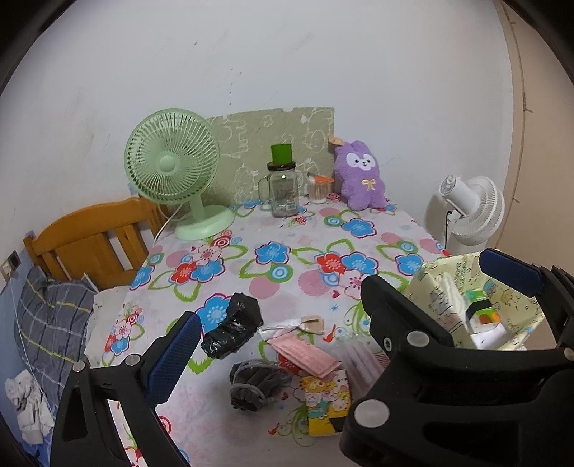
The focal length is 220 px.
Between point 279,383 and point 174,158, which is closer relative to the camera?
point 279,383

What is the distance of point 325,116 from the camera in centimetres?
56.2

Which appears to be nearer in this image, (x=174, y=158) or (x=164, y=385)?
(x=164, y=385)

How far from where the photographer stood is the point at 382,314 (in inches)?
3.01

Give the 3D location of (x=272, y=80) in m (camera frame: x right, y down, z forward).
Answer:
(-0.048, -0.474, 0.479)

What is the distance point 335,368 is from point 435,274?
0.577 feet

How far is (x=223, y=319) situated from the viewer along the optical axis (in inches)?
12.43

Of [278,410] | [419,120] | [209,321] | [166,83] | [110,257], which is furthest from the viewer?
[110,257]

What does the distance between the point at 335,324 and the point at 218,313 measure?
7.08 inches

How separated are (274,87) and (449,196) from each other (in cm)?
66.7

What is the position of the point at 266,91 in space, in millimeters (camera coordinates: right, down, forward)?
(-65, -443, 497)

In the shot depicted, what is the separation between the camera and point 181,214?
2.151ft

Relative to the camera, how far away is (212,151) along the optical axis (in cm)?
39.7

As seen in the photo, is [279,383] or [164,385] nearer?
[164,385]

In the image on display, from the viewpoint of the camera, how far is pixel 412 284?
0.845 ft

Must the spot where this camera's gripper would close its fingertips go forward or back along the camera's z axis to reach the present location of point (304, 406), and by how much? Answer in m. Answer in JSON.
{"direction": "forward", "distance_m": 0.075}

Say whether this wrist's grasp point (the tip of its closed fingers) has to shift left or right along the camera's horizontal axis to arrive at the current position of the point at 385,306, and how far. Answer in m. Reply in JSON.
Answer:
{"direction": "right", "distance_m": 0.038}

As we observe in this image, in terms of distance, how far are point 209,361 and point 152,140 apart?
1.323 ft

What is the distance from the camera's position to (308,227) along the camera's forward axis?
524mm

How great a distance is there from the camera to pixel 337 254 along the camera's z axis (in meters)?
0.430

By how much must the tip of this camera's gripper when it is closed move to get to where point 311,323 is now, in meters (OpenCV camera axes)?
(0.030, 0.062, 0.154)

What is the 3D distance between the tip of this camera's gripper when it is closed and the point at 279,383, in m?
0.149

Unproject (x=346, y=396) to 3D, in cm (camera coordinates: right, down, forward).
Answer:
(6.0, 15.2, 18.9)

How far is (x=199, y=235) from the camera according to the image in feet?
1.695

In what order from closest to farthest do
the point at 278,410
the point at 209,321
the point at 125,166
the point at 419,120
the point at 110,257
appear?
the point at 278,410, the point at 209,321, the point at 125,166, the point at 419,120, the point at 110,257

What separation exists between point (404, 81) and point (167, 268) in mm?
889

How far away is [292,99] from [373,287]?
620mm
